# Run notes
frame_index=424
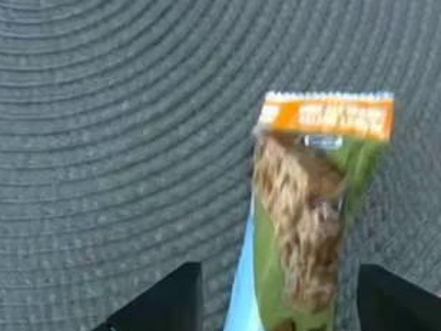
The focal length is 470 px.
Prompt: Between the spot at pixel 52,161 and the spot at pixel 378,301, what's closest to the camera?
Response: The spot at pixel 378,301

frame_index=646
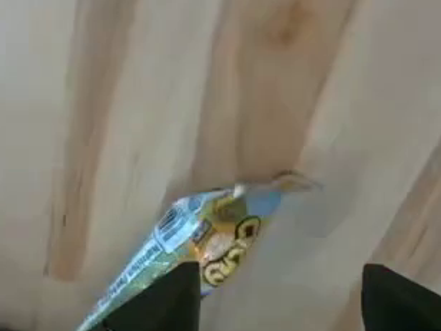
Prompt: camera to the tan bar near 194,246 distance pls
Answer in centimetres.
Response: 16.8 cm

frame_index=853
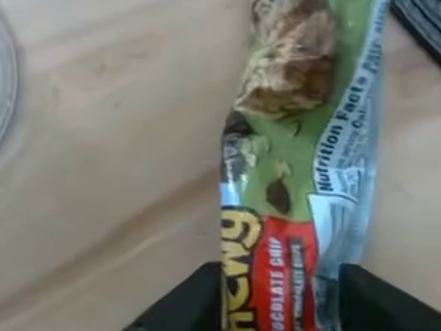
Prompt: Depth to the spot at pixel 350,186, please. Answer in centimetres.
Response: 10.1 cm

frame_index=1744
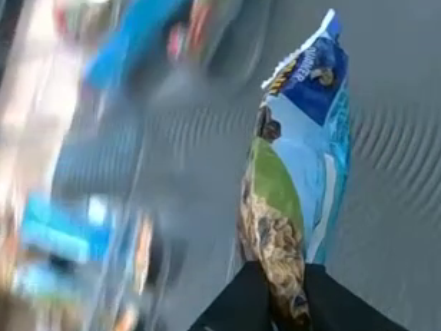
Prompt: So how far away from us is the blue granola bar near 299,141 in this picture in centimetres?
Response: 13.5 cm

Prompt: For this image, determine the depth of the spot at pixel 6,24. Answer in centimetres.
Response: 49.5 cm

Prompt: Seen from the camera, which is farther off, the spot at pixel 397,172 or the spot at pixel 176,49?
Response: The spot at pixel 176,49

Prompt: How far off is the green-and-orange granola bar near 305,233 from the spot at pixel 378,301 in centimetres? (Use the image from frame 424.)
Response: 3.4 cm

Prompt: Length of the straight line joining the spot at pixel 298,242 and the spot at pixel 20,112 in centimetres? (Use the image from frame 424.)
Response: 10.2 cm

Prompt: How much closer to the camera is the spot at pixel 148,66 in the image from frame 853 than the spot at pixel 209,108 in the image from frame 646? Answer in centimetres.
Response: 4.2 cm

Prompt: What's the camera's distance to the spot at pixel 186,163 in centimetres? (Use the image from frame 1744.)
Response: 30.3 cm

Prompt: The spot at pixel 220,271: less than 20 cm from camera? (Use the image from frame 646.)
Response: Yes

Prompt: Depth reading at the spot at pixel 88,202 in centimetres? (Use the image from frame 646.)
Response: 19.1 cm

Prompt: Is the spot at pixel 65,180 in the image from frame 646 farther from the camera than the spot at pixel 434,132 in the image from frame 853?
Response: Yes

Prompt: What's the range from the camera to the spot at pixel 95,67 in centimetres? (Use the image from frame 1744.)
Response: 34.8 cm

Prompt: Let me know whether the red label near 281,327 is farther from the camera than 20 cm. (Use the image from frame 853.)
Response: No

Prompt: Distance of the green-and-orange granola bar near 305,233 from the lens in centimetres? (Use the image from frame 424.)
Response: 12.0 cm

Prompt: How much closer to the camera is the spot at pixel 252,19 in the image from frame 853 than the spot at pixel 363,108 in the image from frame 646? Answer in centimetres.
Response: 4.7 cm

